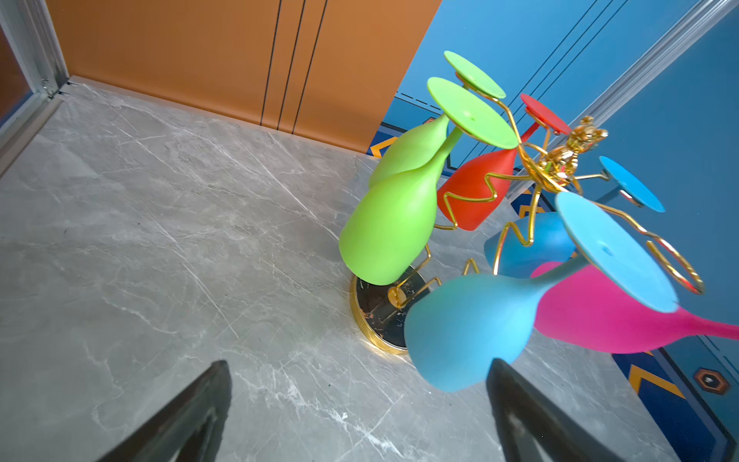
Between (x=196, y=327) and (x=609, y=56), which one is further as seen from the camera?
(x=609, y=56)

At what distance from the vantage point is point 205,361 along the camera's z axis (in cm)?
29.1

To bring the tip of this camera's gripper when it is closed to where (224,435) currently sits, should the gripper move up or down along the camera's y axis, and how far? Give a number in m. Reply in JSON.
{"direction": "down", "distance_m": 0.148}

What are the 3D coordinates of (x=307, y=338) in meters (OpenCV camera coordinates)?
(-0.071, 0.142, 0.351)

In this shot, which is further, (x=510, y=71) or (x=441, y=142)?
(x=510, y=71)

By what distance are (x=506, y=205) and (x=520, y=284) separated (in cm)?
77.8

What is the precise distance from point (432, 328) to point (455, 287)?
39mm

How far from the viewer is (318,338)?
1.172 feet

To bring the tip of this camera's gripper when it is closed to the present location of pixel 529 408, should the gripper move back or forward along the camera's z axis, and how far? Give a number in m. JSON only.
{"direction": "back", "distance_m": 0.020}

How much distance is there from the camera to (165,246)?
342mm

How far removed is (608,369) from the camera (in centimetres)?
58.8

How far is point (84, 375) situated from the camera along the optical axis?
0.808 feet

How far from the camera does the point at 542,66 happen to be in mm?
632

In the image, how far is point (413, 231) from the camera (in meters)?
0.232

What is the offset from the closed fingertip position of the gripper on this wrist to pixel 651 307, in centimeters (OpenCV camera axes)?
(14.1, -1.5, 3.0)

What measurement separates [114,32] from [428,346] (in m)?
0.651

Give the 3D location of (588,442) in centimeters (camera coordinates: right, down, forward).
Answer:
(5.3, 4.7, 6.1)

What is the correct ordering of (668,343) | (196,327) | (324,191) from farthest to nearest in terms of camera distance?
(324,191) > (196,327) > (668,343)

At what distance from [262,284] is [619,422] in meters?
0.721

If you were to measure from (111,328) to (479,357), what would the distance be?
1.187 feet

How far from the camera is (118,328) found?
10.88 inches

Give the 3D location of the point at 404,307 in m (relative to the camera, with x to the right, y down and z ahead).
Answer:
(0.072, 0.123, 0.424)

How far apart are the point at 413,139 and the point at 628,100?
0.796 m

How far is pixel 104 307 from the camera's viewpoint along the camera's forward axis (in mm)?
281

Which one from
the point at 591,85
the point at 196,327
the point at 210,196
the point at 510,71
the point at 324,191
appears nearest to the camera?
the point at 196,327

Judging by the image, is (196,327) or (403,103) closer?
(196,327)

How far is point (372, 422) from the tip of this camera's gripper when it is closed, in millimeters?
294
